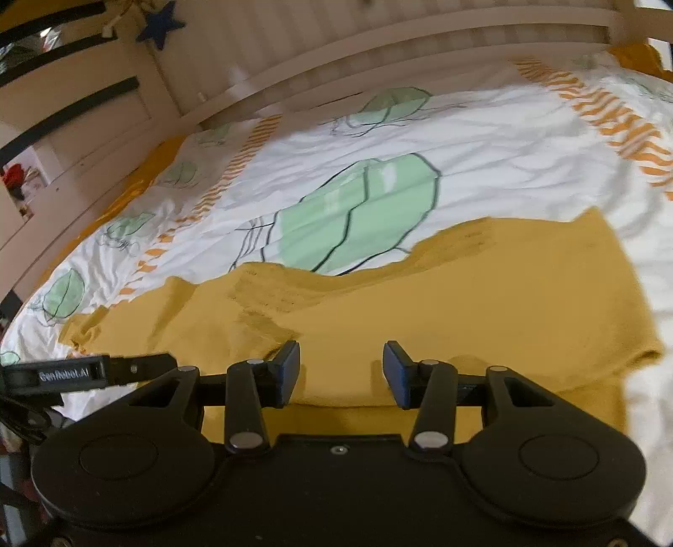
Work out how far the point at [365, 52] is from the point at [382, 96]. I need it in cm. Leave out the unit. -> 27.5
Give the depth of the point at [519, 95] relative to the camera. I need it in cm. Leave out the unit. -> 46.5
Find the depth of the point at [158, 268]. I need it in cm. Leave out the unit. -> 47.3
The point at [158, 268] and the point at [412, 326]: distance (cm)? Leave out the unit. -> 45.5
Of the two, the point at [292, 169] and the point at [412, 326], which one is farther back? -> point at [292, 169]
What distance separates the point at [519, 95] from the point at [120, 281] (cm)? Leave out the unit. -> 87.9
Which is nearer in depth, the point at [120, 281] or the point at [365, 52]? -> point at [120, 281]
